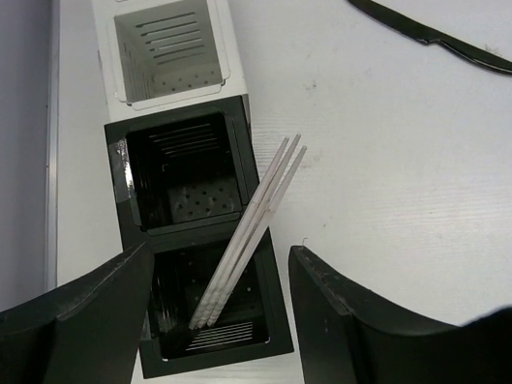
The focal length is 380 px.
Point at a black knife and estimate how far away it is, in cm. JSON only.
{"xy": [412, 29], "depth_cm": 40.7}
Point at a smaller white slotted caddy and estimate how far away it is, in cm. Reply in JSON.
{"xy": [169, 54], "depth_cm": 36.3}
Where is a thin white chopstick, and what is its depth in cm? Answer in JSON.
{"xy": [268, 216], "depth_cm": 22.7}
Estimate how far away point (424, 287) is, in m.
0.38
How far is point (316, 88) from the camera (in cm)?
40.9
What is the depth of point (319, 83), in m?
0.41
